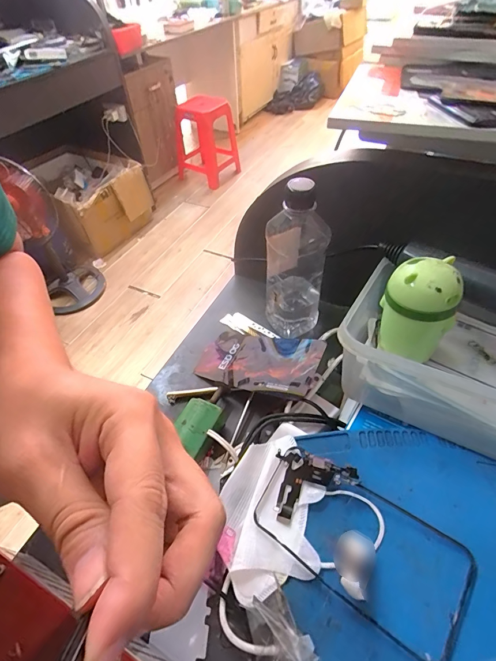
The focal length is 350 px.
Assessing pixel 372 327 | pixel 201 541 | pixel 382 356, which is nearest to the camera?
pixel 201 541

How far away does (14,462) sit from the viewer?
5.69 inches

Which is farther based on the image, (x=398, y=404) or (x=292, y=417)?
(x=292, y=417)

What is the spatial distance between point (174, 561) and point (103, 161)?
226.0cm

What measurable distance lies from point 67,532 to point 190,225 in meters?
2.130

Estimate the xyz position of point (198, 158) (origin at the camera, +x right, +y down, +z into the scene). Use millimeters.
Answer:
(-341, -1186, 2409)

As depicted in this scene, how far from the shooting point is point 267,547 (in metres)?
0.279

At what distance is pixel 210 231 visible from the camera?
2128mm

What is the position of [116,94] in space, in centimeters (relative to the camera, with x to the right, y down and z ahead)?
(-70.4, -125.9, 186.2)

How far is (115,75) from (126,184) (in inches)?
20.40

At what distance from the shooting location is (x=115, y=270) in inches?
71.90

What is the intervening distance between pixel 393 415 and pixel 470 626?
0.142 m

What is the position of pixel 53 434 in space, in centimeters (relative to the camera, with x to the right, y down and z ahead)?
(-8.7, 4.6, 15.5)

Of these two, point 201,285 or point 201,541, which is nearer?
point 201,541

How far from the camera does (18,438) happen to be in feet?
0.494

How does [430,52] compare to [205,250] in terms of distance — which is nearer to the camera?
[430,52]

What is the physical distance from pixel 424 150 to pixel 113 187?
70.12 inches

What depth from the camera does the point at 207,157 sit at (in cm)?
236.3

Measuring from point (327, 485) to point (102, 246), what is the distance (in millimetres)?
1862

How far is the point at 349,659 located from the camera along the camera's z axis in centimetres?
23.2

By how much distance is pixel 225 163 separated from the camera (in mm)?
2520

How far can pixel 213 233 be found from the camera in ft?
6.939

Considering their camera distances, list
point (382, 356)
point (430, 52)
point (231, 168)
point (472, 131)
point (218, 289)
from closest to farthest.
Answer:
1. point (382, 356)
2. point (472, 131)
3. point (430, 52)
4. point (218, 289)
5. point (231, 168)
